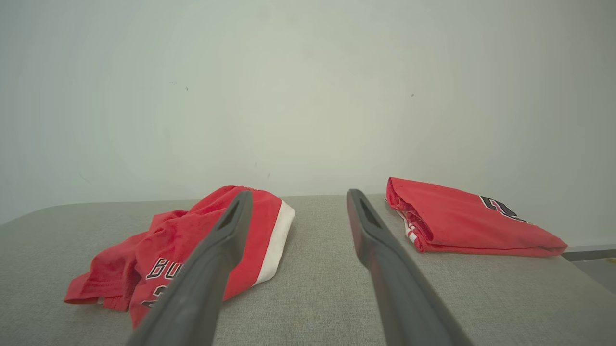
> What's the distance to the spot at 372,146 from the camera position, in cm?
64.2 centimetres
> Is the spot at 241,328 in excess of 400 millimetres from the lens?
no
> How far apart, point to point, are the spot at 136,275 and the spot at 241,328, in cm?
12.4 centimetres
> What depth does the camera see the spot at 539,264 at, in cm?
29.7 centimetres
